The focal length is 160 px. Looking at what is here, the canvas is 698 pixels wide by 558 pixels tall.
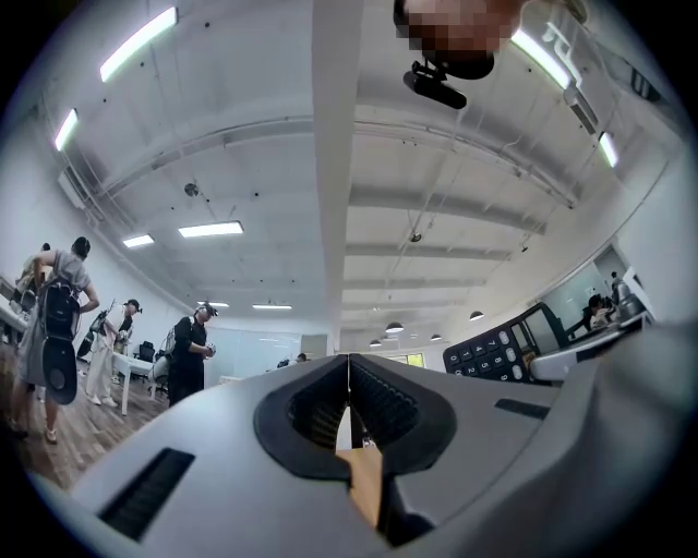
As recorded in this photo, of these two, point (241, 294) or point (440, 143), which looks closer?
point (440, 143)

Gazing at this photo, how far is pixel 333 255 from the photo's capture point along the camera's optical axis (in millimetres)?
1607

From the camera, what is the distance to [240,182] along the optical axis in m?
2.33

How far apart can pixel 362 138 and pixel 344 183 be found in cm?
161.4

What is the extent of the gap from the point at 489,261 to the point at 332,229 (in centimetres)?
584.2

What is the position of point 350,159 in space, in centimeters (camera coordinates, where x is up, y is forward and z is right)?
(68.8, 84.9, 0.9)

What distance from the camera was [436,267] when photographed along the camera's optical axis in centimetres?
487.1

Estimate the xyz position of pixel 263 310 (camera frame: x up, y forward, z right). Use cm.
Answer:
(-137.6, 616.2, -347.2)

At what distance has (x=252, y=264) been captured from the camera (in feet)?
14.48

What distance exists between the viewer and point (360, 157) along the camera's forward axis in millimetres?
2152

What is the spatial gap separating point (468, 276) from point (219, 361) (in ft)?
32.58

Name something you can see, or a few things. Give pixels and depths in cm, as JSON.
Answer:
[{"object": "ceiling", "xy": [219, 165], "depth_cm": 197.6}]

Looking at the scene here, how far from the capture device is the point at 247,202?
2712mm

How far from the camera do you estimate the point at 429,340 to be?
7873 mm

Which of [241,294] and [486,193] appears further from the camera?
[241,294]

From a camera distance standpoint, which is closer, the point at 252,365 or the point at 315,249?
the point at 315,249

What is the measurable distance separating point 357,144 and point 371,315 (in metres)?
6.37

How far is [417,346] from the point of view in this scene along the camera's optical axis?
7723mm
